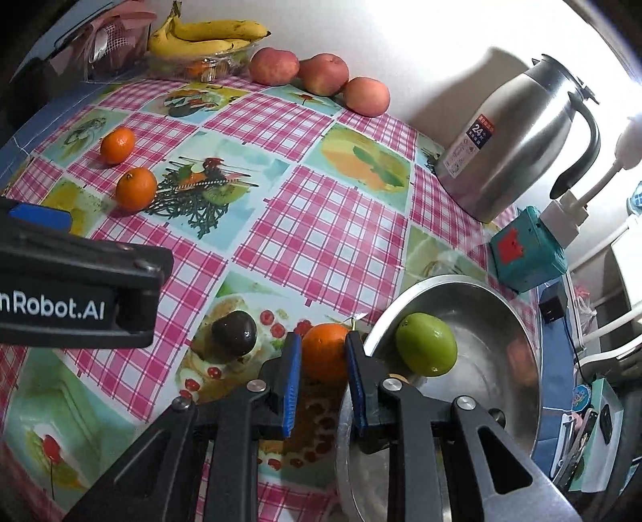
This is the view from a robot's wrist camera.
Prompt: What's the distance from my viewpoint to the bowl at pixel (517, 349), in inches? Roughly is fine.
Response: Approximately 7 in.

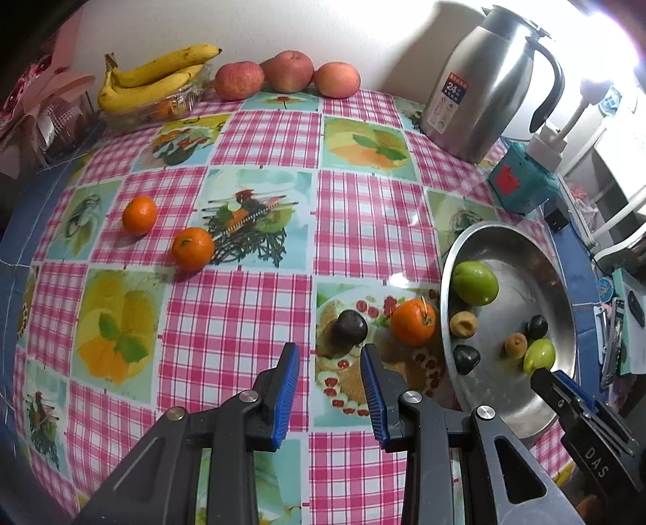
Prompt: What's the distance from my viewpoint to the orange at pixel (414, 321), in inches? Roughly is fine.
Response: Approximately 7 in.

